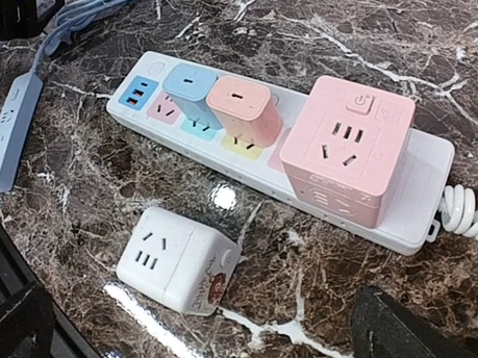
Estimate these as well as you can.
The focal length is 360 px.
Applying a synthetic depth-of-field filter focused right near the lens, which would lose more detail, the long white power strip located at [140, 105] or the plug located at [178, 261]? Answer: The long white power strip
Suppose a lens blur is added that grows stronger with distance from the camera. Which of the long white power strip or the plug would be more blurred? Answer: The long white power strip
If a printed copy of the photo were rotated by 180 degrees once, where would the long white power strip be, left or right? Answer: Right
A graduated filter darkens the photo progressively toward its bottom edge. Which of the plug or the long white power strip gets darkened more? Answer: The plug
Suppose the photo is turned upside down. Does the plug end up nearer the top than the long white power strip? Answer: Yes
